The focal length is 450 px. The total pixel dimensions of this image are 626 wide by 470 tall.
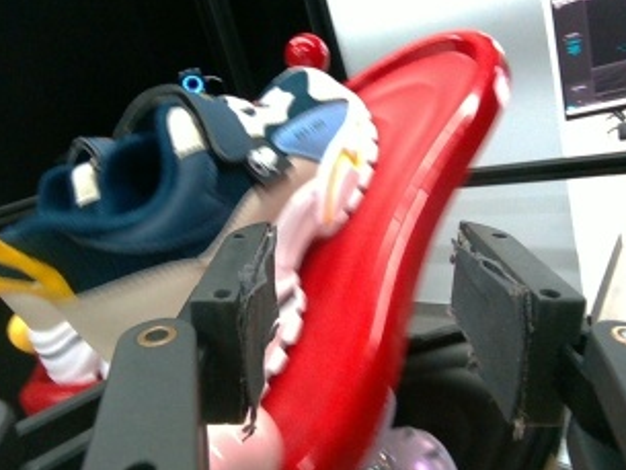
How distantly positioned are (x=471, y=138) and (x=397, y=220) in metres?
0.058

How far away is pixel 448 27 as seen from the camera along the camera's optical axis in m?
1.456

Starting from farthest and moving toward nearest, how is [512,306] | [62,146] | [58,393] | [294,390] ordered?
[62,146], [58,393], [294,390], [512,306]

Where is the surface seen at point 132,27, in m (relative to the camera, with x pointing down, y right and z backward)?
(-0.578, -0.502, -1.248)

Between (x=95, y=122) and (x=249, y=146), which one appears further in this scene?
(x=95, y=122)

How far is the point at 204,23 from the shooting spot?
1389 mm

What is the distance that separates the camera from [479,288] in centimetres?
8.8

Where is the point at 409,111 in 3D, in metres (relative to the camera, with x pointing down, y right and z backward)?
(-0.072, 0.056, -0.257)

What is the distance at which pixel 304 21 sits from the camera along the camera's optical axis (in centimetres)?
146.7

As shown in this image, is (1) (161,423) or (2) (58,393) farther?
(2) (58,393)

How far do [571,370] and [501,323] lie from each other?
0.046ft

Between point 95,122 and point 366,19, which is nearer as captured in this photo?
point 95,122

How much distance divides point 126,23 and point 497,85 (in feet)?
4.227

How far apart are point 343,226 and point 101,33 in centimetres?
124.6

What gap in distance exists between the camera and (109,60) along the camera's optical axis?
47.55 inches

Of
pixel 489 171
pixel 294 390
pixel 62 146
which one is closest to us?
pixel 294 390

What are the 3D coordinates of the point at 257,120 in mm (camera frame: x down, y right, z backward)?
(-57, -27, -220)

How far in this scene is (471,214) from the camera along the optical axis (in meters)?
1.684

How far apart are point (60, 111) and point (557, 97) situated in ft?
4.647

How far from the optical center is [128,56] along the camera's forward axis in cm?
124.0

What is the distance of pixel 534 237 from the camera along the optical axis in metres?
1.568

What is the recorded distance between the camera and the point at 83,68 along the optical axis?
1165 mm

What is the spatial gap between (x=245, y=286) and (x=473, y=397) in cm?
30.0
